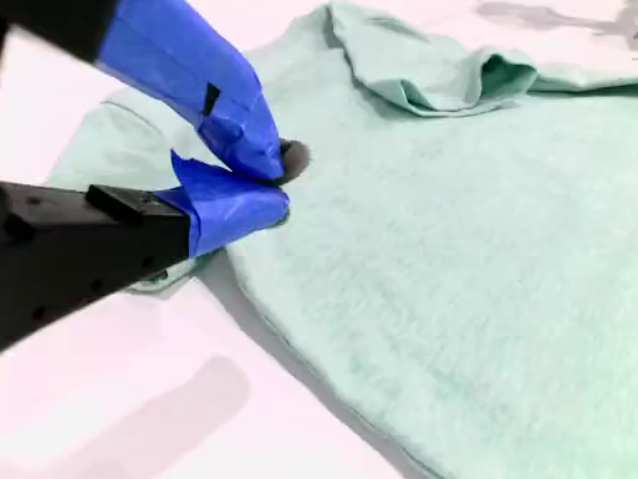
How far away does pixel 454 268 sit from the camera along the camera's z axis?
16.5cm

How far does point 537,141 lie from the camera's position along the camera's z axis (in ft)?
0.720

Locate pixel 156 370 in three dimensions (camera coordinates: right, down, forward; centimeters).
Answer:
(-4.2, 3.7, 14.3)

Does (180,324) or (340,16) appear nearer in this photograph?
(180,324)

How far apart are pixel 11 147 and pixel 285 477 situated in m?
0.190

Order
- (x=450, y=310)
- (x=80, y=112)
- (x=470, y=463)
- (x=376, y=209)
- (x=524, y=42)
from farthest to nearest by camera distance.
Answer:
1. (x=524, y=42)
2. (x=80, y=112)
3. (x=376, y=209)
4. (x=450, y=310)
5. (x=470, y=463)

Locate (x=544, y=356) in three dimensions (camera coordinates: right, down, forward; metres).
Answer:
(0.058, 0.033, 0.140)

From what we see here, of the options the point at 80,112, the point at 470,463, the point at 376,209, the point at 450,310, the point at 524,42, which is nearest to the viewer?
the point at 470,463

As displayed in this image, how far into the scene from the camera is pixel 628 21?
330mm

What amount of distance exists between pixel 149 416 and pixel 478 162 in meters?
0.151

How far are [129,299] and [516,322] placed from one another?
4.35 inches

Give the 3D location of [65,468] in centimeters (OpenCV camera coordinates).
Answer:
(-5.5, 5.4, 12.5)

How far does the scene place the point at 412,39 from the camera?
30.1 centimetres

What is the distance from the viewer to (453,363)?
0.455ft

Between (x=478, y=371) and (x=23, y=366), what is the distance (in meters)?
0.116

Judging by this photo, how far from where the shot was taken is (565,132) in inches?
8.84

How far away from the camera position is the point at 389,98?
0.814 ft

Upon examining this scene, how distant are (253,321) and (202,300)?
0.018 metres

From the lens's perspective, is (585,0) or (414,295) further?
(585,0)

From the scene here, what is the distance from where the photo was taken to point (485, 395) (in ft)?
0.433

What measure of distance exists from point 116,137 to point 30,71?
0.357 ft

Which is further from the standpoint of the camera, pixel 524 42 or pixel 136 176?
pixel 524 42

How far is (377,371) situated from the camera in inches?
5.41
